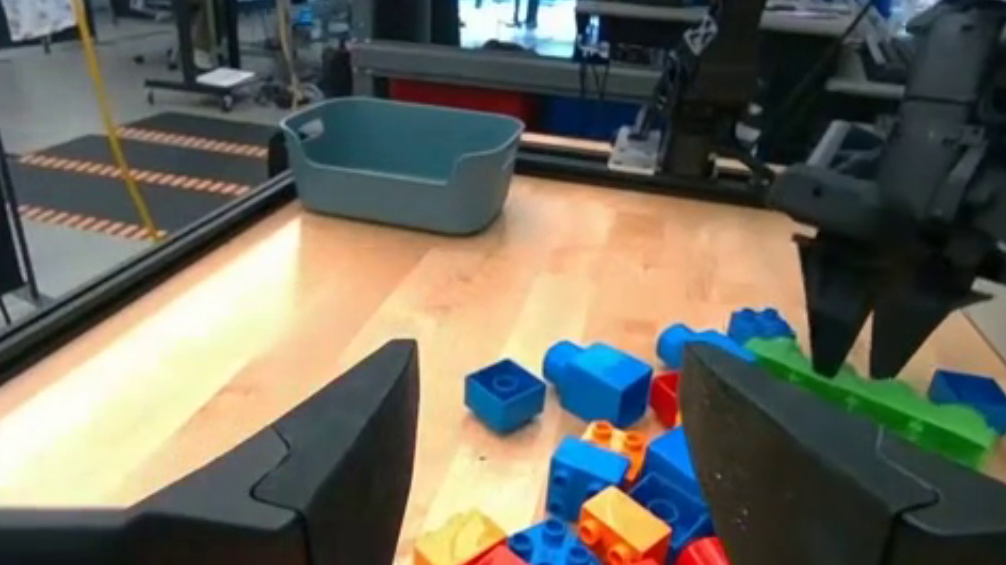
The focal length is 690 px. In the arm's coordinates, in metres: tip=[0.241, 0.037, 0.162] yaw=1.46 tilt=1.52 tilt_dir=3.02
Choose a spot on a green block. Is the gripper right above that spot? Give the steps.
Green block: at (945, 427)
Spot straight below the gripper: below the picture
Offset right in the picture ≈ 0.231 m
Offset up in the picture ≈ 0.194 m
Picture right, in the arm's axes = (cos(yaw), sin(yaw)) = (cos(1.46), sin(1.46)) = (0.111, 0.994)
Picture up, in the arm's axes = (-sin(yaw), cos(yaw)) = (-0.994, 0.111)
Move = offset right × picture right + offset up × picture up = 0.231 × (0.111, 0.994) + 0.194 × (-0.994, 0.111) = (-0.167, 0.251) m
Target = tip + move = (0.241, 0.037) + (-0.167, 0.251) = (0.074, 0.288) m
Distance to move = √((-0.167)² + 0.251²) = 0.301 m
Lined up (within 0.02 m)? 0.301 ≥ 0.02, so no
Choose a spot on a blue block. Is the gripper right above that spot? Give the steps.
Blue block: at (506, 393)
Spot straight below the gripper: below the picture
Offset right in the picture ≈ 0.009 m
Offset up in the picture ≈ 0.209 m
Picture right, in the arm's axes = (cos(yaw), sin(yaw)) = (cos(1.46), sin(1.46)) = (0.111, 0.994)
Picture up, in the arm's axes = (-sin(yaw), cos(yaw)) = (-0.994, 0.111)
Move = offset right × picture right + offset up × picture up = 0.009 × (0.111, 0.994) + 0.209 × (-0.994, 0.111) = (-0.207, 0.032) m
Target = tip + move = (0.241, 0.037) + (-0.207, 0.032) = (0.034, 0.069) m
Distance to move = √((-0.207)² + 0.032²) = 0.209 m
Lined up (within 0.02 m)? 0.209 ≥ 0.02, so no
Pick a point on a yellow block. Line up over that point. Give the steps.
Yellow block: at (448, 546)
Spot straight below the gripper: below the picture
Offset right in the picture ≈ -0.016 m
Offset up in the picture ≈ 0.100 m
Picture right, in the arm's axes = (cos(yaw), sin(yaw)) = (cos(1.46), sin(1.46)) = (0.111, 0.994)
Picture up, in the arm's axes = (-sin(yaw), cos(yaw)) = (-0.994, 0.111)
Move = offset right × picture right + offset up × picture up = -0.016 × (0.111, 0.994) + 0.100 × (-0.994, 0.111) = (-0.101, -0.005) m
Target = tip + move = (0.241, 0.037) + (-0.101, -0.005) = (0.140, 0.032) m
Distance to move = √((-0.101)² + (-0.005)²) = 0.101 m
Already lined up (within 0.02 m)? 0.101 ≥ 0.02, so no
